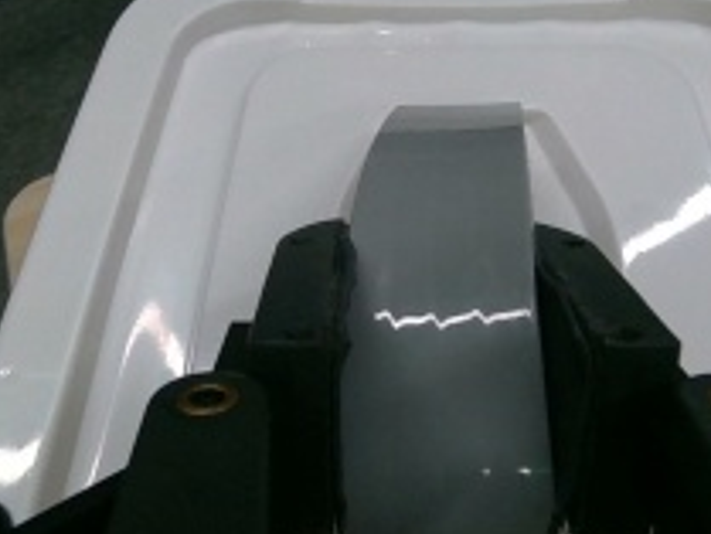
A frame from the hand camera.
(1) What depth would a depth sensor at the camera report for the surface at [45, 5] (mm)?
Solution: Around 1410 mm.
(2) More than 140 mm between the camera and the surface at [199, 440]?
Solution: No.
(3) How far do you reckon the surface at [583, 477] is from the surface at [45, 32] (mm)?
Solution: Around 1496 mm.
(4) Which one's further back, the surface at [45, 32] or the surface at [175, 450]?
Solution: The surface at [45, 32].
